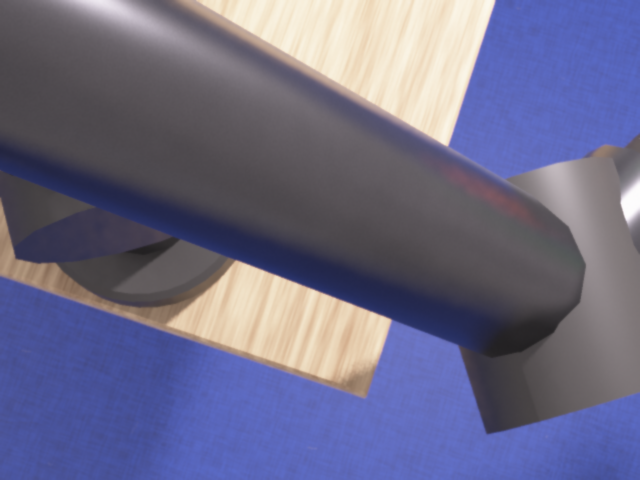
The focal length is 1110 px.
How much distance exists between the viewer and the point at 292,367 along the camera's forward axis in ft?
2.12

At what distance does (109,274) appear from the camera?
0.62m

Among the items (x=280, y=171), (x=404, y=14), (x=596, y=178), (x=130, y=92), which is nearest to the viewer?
(x=130, y=92)

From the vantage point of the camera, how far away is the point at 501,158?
1521mm

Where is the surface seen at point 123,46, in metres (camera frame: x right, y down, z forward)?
(-0.054, -0.054, 0.306)

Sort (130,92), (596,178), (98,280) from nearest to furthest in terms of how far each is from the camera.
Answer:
(130,92) < (596,178) < (98,280)

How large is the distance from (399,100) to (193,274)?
16.9 cm

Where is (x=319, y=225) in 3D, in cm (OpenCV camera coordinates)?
(0.0, -0.5, 37.0)

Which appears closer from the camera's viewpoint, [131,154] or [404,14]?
[131,154]

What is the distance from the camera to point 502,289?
438 millimetres

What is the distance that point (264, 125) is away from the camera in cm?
34.3

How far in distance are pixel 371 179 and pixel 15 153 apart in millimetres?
124

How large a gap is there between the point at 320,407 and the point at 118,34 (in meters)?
1.19

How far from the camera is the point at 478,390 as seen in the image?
50.3cm

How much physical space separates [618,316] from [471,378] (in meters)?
0.07

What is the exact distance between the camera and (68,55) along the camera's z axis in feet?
0.96

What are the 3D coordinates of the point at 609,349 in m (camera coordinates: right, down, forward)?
(0.122, 0.046, 0.467)

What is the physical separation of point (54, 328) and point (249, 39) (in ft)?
3.86

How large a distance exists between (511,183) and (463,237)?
0.07 meters

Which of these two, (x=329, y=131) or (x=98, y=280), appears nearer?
(x=329, y=131)

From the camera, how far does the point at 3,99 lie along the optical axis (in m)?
0.29

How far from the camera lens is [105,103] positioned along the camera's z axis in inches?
12.06
